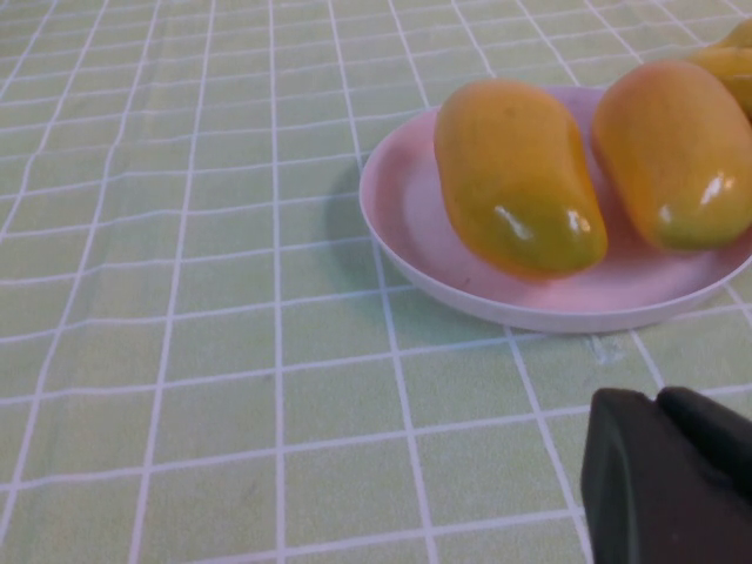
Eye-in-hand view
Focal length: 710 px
Is the fruit near x=518, y=193 wider than 2.6 centimetres across? (Y/N)
Answer:
Y.
To get to the fruit near x=518, y=193 in this view, which way must the pink plate near x=640, y=287 slide, left or right?
Answer:
Left.
On screen, is the fruit near x=518, y=193 positioned down or up compared with the pink plate near x=640, y=287?
Answer:
Up.
